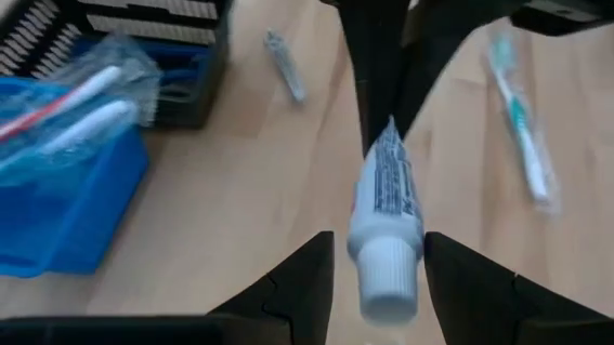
**Question:** Does the blue bin located at (102, 180) appear somewhere other than right of the photo's centre? Return JSON.
**Answer:** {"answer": "yes"}

**Question:** If the camera had to dodge the black bin located at (56, 22), which way should it dodge, left or right? Return JSON.
**Answer:** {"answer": "right"}

